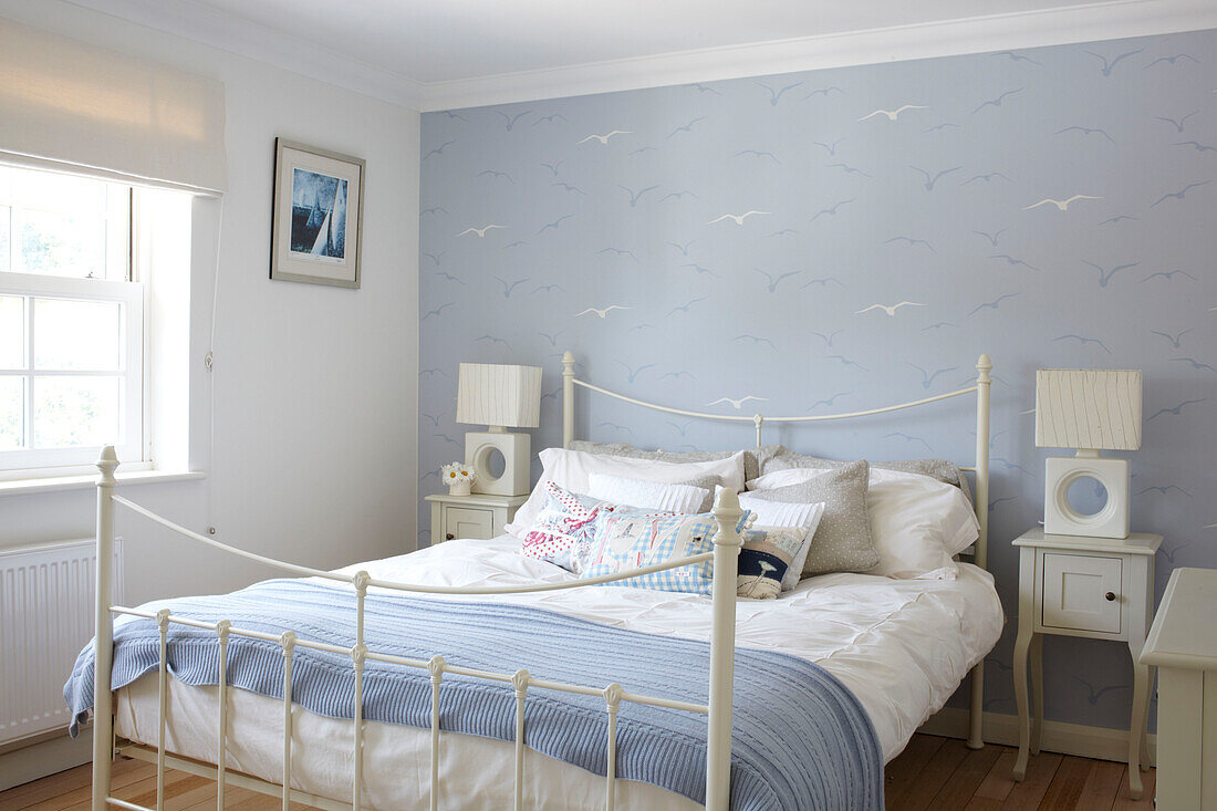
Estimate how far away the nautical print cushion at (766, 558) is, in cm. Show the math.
Endpoints: (771, 526), (771, 598)
Real size ~ 19.7 cm
Size in pixels = 598 - 526 = 72 px
Focal length ~ 1010 px
Depth = focal length * real size / size in pixels = 1010 * 19.7 / 72 = 276.3 cm
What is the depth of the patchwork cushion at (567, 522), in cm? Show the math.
Endpoints: (581, 494), (554, 565)
Real size ~ 23.5 cm
Size in pixels = sqrt((581 - 554)**2 + (565 - 494)**2) = 76 px
Depth = focal length * real size / size in pixels = 1010 * 23.5 / 76 = 312.3 cm
